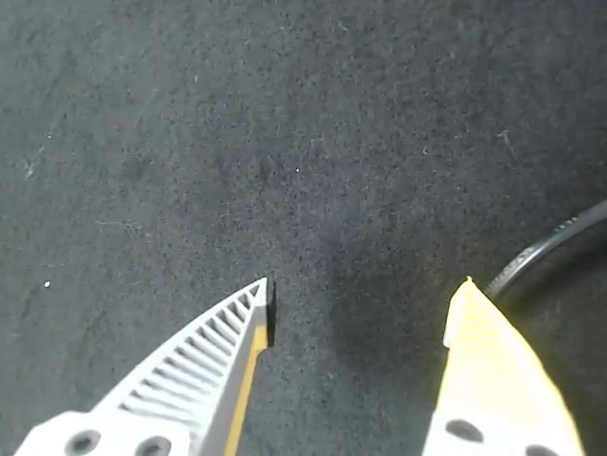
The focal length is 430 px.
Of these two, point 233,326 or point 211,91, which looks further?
point 211,91

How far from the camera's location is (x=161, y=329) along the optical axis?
159mm

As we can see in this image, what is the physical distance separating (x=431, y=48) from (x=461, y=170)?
0.04m

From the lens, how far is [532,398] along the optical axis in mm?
81

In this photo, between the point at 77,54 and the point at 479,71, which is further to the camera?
the point at 77,54

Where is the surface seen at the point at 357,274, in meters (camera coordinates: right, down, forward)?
(0.021, 0.017, 0.141)

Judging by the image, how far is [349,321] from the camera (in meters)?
0.14

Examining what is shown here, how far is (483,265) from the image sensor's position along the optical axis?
130 mm

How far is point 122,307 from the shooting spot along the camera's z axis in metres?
0.17

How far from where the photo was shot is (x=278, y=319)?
0.483ft

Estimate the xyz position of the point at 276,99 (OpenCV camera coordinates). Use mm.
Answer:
(-6, -45, 157)

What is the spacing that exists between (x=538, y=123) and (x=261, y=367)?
117 millimetres

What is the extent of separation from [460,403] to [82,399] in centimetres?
14.4

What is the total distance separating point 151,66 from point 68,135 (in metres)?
0.05

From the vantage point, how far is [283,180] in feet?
0.50

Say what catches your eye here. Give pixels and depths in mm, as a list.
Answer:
- black lead [545,249]: 126 mm

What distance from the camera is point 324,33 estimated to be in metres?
0.15
